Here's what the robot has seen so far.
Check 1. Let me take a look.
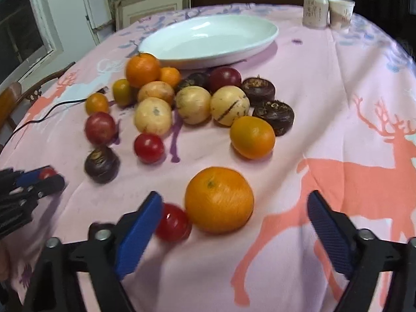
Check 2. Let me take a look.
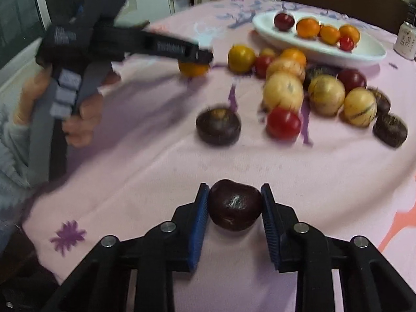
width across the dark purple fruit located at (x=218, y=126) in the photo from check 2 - 3.9 centimetres
